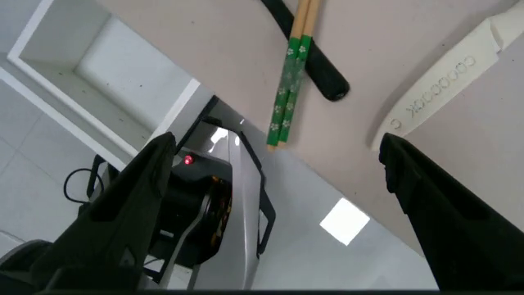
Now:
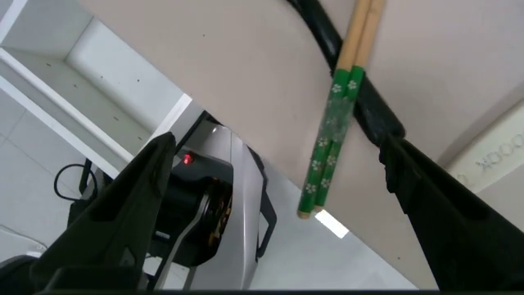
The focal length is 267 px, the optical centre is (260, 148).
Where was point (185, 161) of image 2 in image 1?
[186, 162]
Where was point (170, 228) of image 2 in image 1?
[174, 227]
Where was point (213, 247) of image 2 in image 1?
[215, 246]
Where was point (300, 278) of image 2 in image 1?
[303, 278]
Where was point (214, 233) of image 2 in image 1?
[216, 232]
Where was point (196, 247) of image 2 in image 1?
[198, 246]
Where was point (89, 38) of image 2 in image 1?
[96, 49]
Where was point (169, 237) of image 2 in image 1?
[172, 235]
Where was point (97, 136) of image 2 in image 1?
[105, 134]
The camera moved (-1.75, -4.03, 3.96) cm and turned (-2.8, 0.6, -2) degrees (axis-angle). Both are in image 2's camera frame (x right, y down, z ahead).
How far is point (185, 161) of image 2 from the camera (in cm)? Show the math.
Same point in image 1: (186, 162)
Lens distortion: small
With the camera's turn undone = (186, 162) rotated by (2.8, -0.6, 2) degrees = (183, 146)
Shift in y = 146 - 161 = -15 px
Pixels from centre = 146 - 148 = -2 px
Depth = (focal length * move down - pixels from centre * move ahead) / shift = (267 * (-4.03) - (-2) * 3.96) / (-15) = (-1076.01 - (-7.92)) / (-15) = -1068.09 / (-15) = 71.2 cm
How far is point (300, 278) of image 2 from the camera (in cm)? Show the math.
Same point in image 1: (303, 278)
Lens distortion: small
With the camera's turn undone = (303, 278) rotated by (2.8, -0.6, 2) degrees = (295, 263)
Shift in y = 263 - 278 = -15 px
Pixels from centre = 263 - 148 = 115 px
Depth = (focal length * move down - pixels from centre * move ahead) / shift = (267 * (-4.03) - 115 * 3.96) / (-15) = (-1076.01 - 455.4) / (-15) = -1531.41 / (-15) = 102.1 cm
